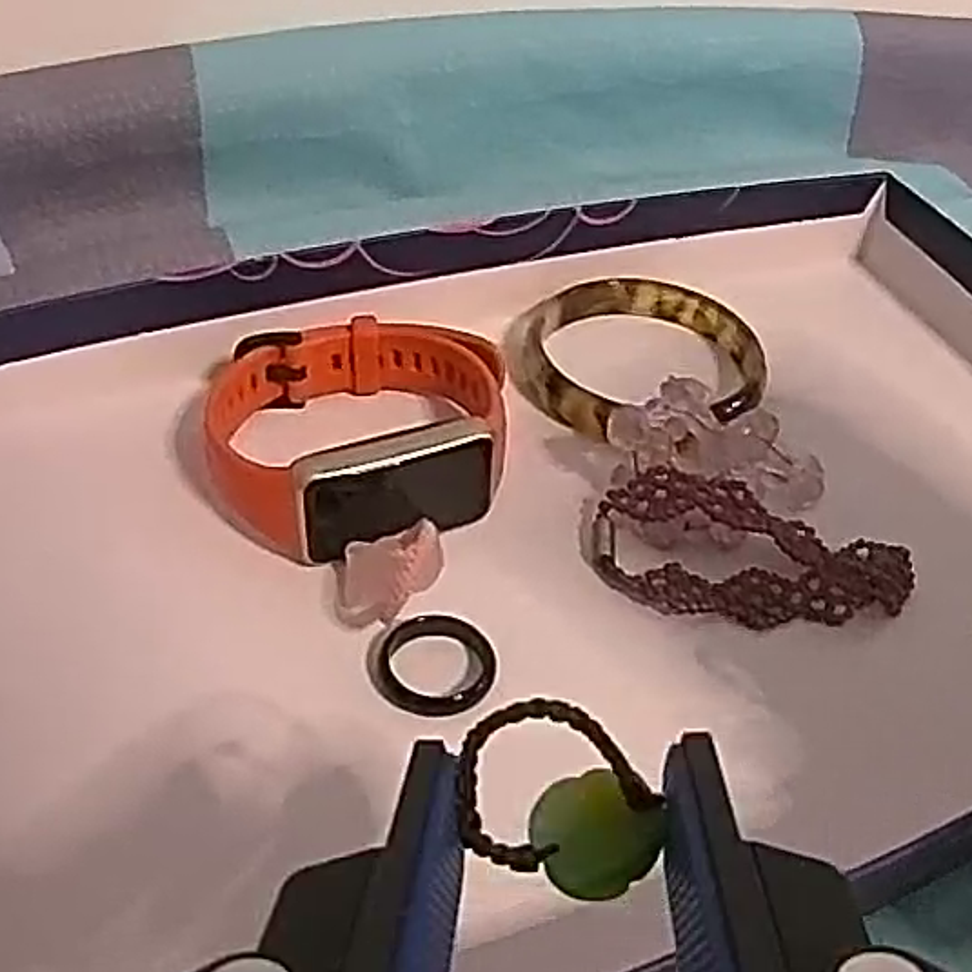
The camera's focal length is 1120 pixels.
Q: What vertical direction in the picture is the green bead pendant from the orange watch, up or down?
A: Down.
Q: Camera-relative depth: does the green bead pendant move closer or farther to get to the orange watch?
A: Farther.
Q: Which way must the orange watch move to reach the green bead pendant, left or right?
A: Right.
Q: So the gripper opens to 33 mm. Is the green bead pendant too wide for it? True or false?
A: False.
